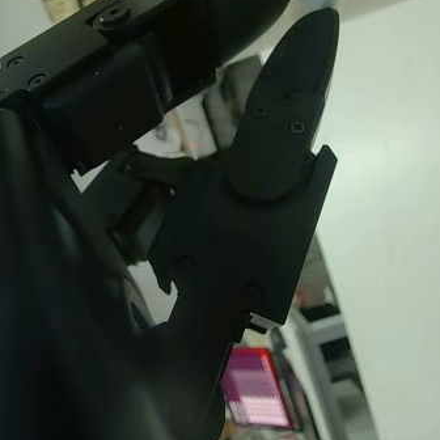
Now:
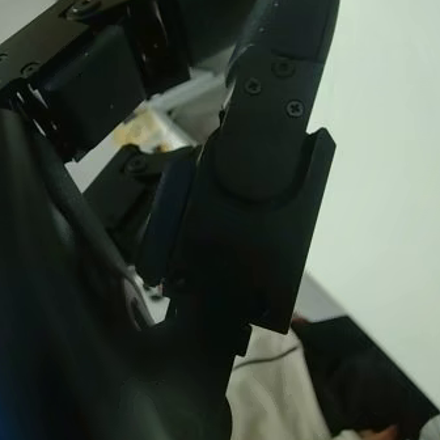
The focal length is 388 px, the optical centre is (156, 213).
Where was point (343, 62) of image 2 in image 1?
[398, 240]
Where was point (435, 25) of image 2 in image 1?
out of view
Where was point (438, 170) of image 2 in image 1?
out of view
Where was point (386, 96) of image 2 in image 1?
out of view
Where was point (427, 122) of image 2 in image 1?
out of view
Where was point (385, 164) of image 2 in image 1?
out of view
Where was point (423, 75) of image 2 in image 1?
out of view
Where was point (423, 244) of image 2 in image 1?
out of view
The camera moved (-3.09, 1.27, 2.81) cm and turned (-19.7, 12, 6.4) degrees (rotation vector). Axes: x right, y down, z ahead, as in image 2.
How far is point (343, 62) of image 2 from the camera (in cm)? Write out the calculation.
Match in image 1: (398, 240)
Lens distortion: small
With the camera's turn undone = (398, 240) rotated by (19.7, -12, -6.4) degrees = (299, 86)
Disparity in x = 299 - 343 = -44 px
Pixels from centre = 299 - 156 = 143 px
Depth = (focal length * move right - pixels from centre * move ahead) / disparity = (388 * (-3.09) - 143 * 2.81) / (-44) = (-1198.92 - 401.83) / (-44) = -1600.75 / (-44) = 36.4 cm
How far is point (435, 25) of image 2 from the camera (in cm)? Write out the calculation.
Match in image 1: out of view, so can't triangulate
Estimated depth ~ 24.7 cm
